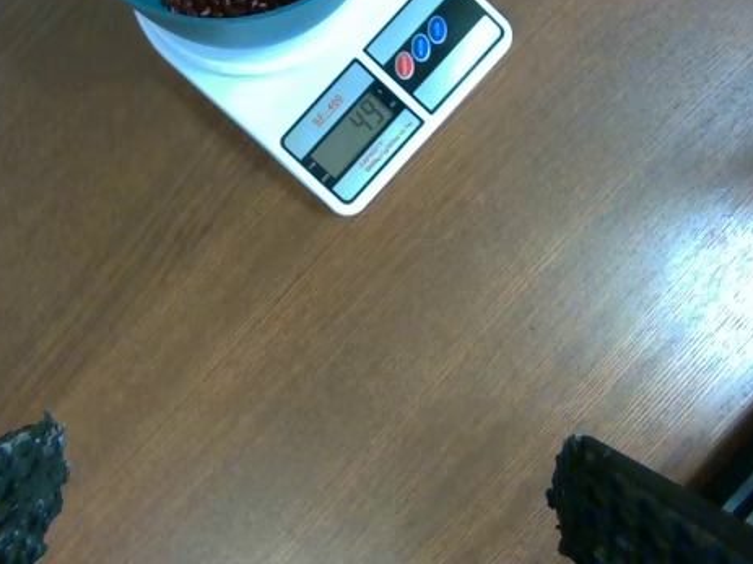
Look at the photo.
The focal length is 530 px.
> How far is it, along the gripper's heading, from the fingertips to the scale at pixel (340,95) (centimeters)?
In the gripper's forward direction, the gap from the tips to the scale at pixel (340,95) measures 25.2 centimeters.
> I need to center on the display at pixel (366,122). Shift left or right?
To bring the tool in line with the display at pixel (366,122), nudge it right.
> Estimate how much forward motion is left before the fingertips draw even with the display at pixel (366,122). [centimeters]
For the fingertips to be even with the display at pixel (366,122), the arm must advance 24.6 centimeters.
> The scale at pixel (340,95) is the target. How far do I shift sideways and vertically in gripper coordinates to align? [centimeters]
In the end effector's frame, pointing the fingers straight at the scale at pixel (340,95) calls for a shift of 1.3 centimeters to the right and 3.0 centimeters up.
